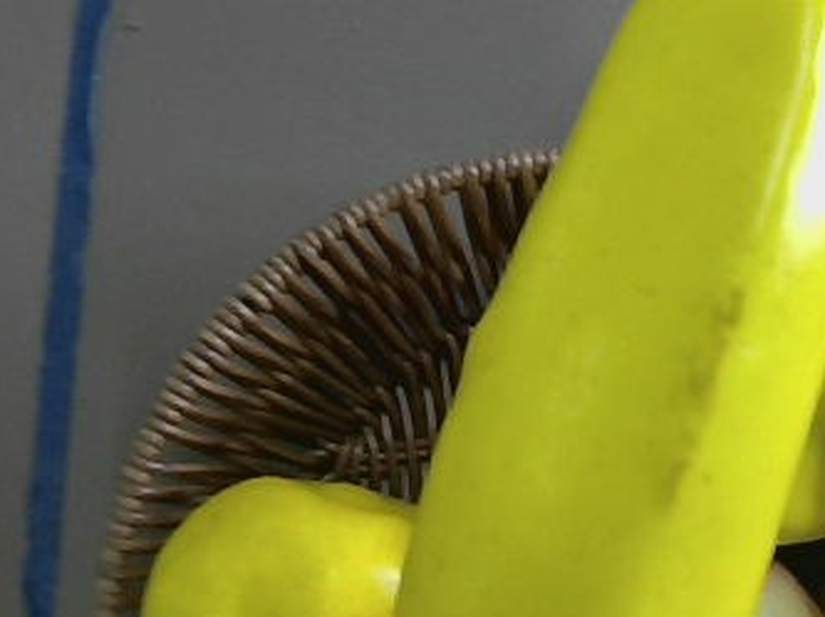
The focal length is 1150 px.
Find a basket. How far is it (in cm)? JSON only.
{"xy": [320, 372], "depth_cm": 29.2}
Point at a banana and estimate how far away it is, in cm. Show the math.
Pixel: (652, 343)
Opposite edges: (489, 307), (813, 401)
Size in the image = √((813 - 489)² + (401 - 307)²) = 337 px
Real size ≈ 3.5 cm
Depth = focal length × real size / size in the image = 1150 × 3.5 / 337 = 11.9 cm
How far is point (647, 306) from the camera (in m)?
0.113
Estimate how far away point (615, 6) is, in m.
0.328
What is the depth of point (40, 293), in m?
0.318
